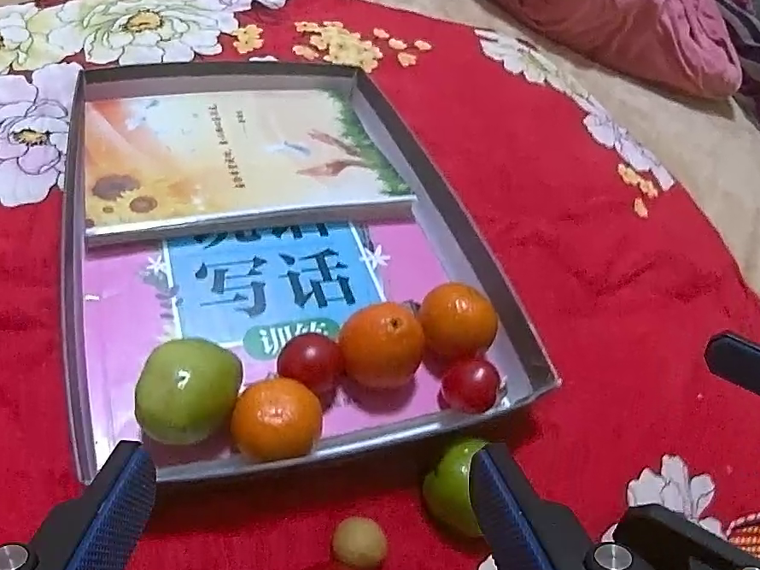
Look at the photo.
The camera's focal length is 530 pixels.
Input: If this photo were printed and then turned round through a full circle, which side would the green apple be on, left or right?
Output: left
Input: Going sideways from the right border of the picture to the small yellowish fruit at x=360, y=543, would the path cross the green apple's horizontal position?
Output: no
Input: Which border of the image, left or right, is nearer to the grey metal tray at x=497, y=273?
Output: right
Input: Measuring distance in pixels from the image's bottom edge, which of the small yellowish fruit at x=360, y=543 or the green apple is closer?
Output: the small yellowish fruit
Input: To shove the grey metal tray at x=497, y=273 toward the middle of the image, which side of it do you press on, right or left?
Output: right
